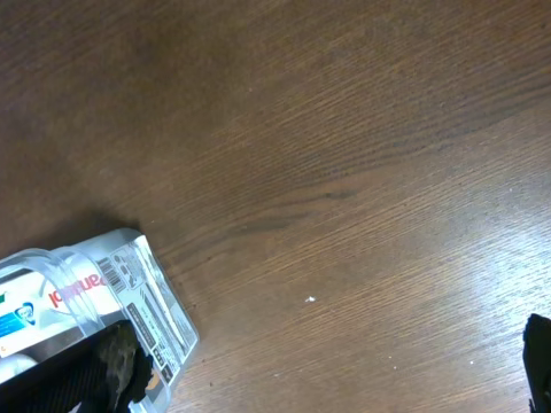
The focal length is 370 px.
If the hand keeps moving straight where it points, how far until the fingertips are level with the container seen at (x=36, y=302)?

14 cm

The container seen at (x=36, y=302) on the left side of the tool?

yes

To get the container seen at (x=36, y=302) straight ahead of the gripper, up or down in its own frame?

down

